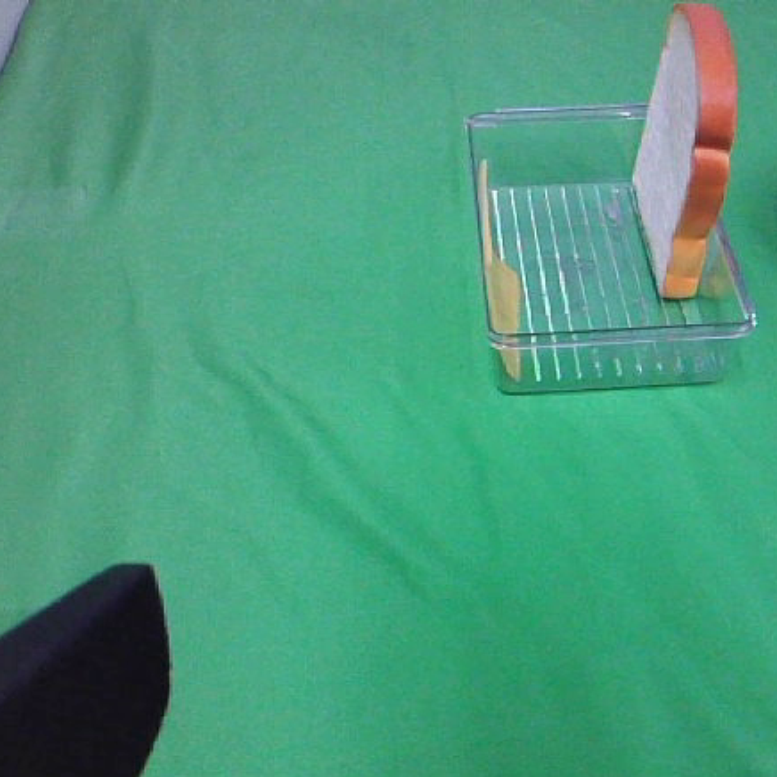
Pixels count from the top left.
Query: Compute the left/right, up/down and forward/back components of the move to the bread slice at pixel 690,120, in the hand frame. (Unit: centimetres) A rough figure will do. Return JSON. Positive means left and down and forward.
Result: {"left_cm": -10, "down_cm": -4, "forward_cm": 35}
